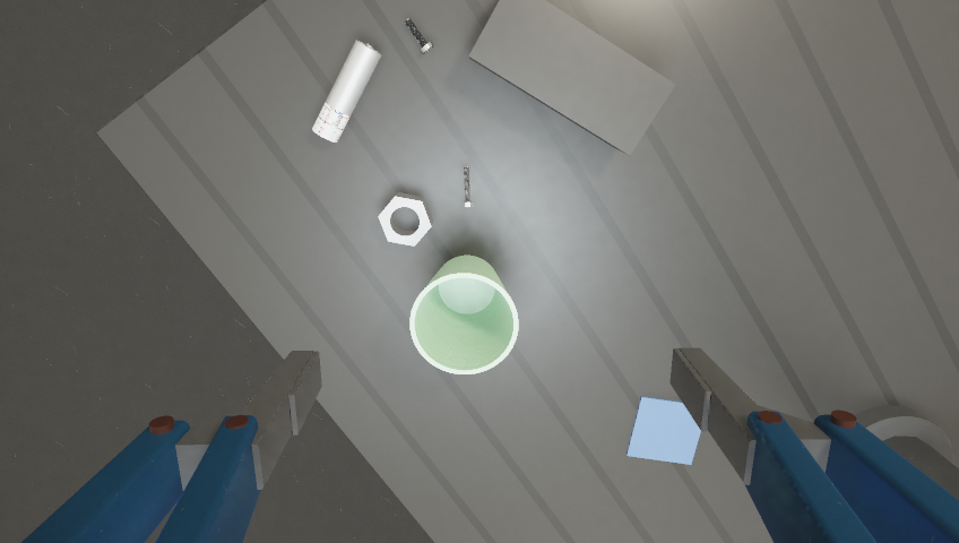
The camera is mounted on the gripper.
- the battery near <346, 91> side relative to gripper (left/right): left
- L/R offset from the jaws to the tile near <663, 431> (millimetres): 142 to the right
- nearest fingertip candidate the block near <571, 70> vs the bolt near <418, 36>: block
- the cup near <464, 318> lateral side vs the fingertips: left
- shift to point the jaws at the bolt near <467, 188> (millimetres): 10 to the left, 3 up
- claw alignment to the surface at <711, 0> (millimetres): 148 to the right, 123 up
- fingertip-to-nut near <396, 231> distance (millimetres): 277
